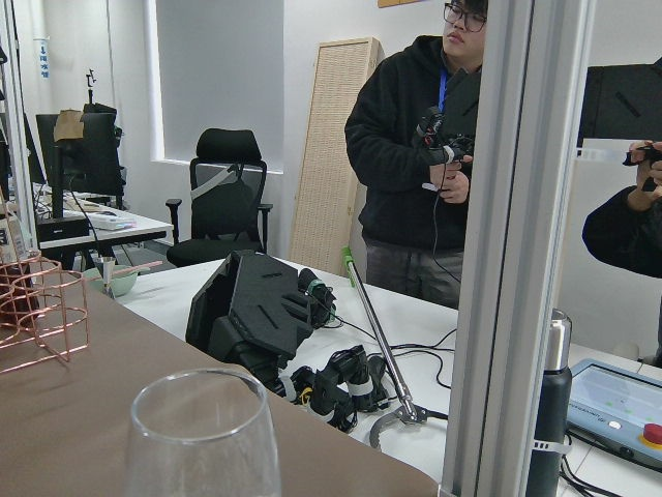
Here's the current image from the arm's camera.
**Given point x=82, y=146 and point x=433, y=42, return the one closer to the camera.**
The nearer to the camera, of point x=82, y=146 and point x=433, y=42, is point x=433, y=42.

**Given point x=525, y=377 and point x=142, y=226, return the one closer to the camera.**
The nearer to the camera, of point x=525, y=377 and point x=142, y=226, is point x=525, y=377.

**Given point x=515, y=197 and point x=18, y=386, return the one closer to the camera.**
The nearer to the camera, of point x=515, y=197 and point x=18, y=386, is point x=515, y=197.

**Give the 3D distance separating point x=433, y=42 and point x=82, y=146. (in inches)**
The 3D distance between point x=433, y=42 and point x=82, y=146 comes to 57.1 inches.

**what depth is point x=463, y=293 at
(in inches)**
Seen from the camera, point x=463, y=293 lies at a depth of 14.7 inches.

**What is the Euclidean distance between point x=142, y=226 and point x=525, y=377? (in inches)**
The Euclidean distance from point x=142, y=226 to point x=525, y=377 measures 77.8 inches.

